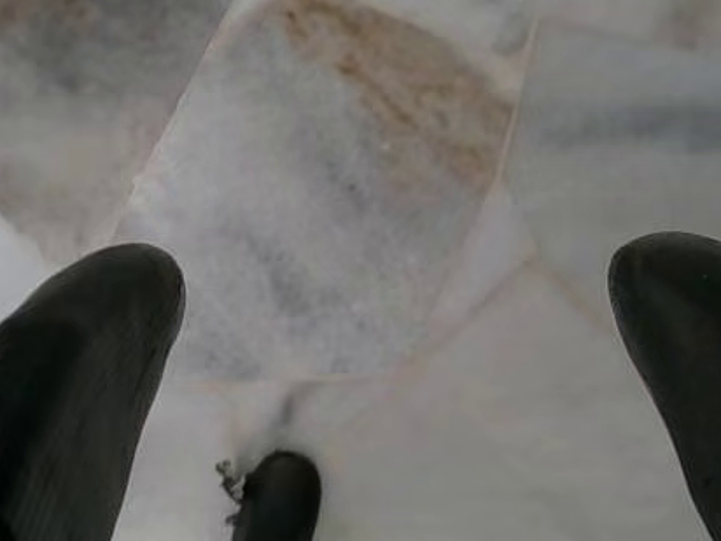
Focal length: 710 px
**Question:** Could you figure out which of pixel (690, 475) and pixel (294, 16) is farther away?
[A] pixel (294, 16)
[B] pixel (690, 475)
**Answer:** A

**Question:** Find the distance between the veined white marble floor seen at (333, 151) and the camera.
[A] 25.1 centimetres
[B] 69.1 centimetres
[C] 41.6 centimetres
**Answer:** B

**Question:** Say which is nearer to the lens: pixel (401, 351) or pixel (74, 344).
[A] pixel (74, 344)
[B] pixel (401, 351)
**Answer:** A

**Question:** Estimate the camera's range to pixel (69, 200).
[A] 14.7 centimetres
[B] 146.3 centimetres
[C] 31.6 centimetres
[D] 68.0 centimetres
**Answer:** D

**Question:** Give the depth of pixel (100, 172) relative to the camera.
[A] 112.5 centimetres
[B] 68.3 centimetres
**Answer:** B

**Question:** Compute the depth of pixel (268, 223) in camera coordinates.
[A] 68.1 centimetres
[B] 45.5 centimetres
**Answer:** A

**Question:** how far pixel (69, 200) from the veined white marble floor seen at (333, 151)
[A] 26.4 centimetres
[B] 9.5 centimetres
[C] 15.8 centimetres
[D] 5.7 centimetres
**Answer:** A

